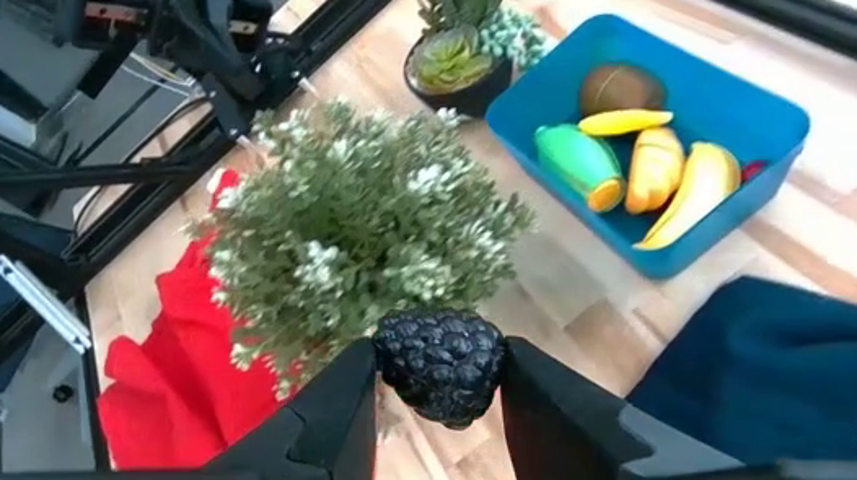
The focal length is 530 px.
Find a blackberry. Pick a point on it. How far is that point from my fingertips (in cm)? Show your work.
Where the fingertips would meet: at (446, 361), depth ≈ 10.9 cm
Blackberry: at (440, 345), depth ≈ 9.9 cm
Forward = object depth - fingertip depth = 9.9 - 10.9 = -1.0 cm
Right of the fingertips ≈ -0.2 cm
Down from the fingertips ≈ -0.5 cm
Total distance = √(forward² + right² + down²) = √((-1.0)² + (-0.2)² + (-0.5)²) = 1.1 cm
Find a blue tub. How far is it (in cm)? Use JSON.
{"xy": [730, 114], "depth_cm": 35.7}
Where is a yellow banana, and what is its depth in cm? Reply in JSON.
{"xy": [618, 122], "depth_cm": 38.9}
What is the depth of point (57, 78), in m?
1.004
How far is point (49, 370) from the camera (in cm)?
213.0
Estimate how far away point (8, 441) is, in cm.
207.7
